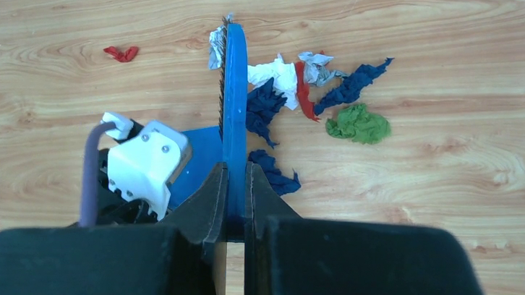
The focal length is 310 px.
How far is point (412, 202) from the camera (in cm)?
36.7
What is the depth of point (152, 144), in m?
0.239
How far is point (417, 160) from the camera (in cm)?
36.8
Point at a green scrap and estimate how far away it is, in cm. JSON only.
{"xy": [360, 126], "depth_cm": 36.0}
